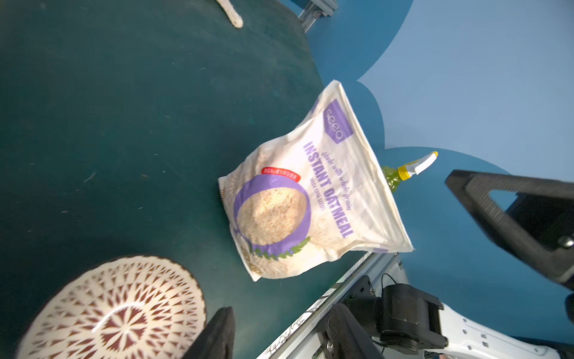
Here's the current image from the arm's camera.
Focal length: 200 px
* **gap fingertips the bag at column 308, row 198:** 12.0 centimetres
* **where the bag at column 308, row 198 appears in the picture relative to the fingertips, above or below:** above
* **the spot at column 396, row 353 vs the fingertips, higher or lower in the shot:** lower
